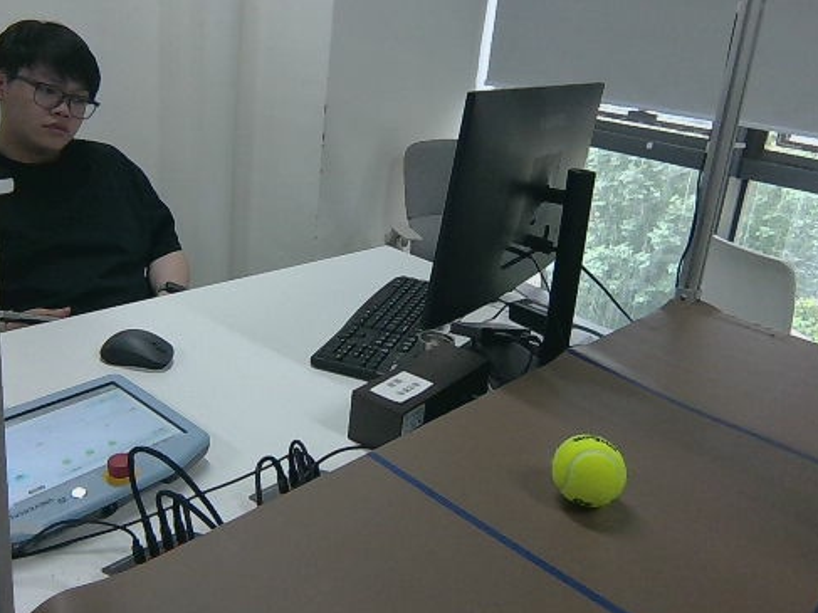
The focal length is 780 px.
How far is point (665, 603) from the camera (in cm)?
63.4
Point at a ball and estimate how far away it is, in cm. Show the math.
Position in the image: (590, 474)
Edges: (551, 470), (625, 470)
Span in the image = 625 - 551 = 74 px
Real span ≈ 6.8 cm
Distance = focal length · real span / span in the image = 780 · 6.8 / 74 = 71.7 cm
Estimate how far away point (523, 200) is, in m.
1.163
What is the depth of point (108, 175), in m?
1.690
